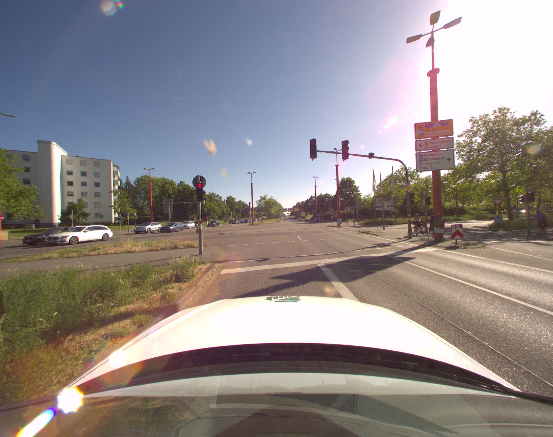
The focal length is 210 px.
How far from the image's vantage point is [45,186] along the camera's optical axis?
48.7 m

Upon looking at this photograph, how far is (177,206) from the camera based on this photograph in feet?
209

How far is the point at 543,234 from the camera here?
14.2 meters

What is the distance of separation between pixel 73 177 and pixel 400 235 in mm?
75185

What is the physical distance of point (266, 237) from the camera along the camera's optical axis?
16643 mm

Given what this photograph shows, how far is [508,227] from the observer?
18.5 metres

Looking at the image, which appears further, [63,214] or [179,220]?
[179,220]

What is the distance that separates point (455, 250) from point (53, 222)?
242 feet

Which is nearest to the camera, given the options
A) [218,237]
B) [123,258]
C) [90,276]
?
[90,276]

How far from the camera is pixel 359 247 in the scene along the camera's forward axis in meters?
10.5

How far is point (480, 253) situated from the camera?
8.09 m

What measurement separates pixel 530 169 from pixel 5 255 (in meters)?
43.6

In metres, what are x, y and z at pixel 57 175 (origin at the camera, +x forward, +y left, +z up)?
(50.93, 54.86, 10.24)

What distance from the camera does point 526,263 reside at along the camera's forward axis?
638cm

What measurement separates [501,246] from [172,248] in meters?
16.6

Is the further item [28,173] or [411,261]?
[28,173]

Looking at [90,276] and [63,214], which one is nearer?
[90,276]

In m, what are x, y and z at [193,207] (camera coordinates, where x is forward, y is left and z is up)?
(65.15, 27.39, 3.17)

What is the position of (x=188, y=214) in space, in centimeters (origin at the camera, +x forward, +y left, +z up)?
(6497, 2899, 98)

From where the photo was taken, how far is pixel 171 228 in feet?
98.3

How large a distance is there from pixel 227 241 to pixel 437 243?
12.6 metres

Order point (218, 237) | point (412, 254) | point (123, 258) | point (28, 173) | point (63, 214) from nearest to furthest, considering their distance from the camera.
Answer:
point (412, 254) < point (123, 258) < point (218, 237) < point (63, 214) < point (28, 173)

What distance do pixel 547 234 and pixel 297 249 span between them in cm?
1772
